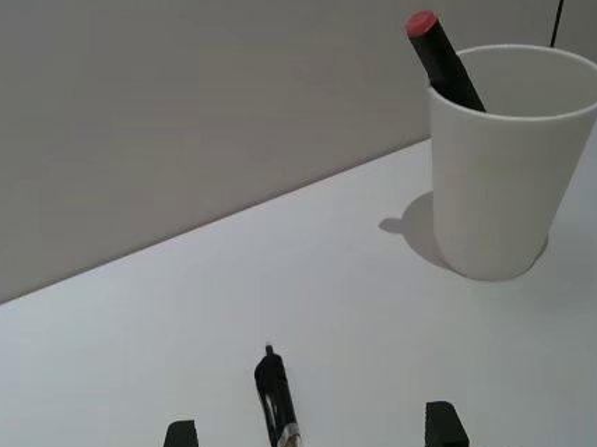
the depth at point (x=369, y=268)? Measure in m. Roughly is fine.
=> 0.35 meters
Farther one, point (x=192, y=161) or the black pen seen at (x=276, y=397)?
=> point (x=192, y=161)
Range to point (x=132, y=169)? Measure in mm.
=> 342 millimeters
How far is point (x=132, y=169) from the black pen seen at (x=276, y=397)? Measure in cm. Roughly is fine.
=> 17 centimeters
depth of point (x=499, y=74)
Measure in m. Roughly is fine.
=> 0.32 meters
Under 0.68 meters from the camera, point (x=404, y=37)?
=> yep
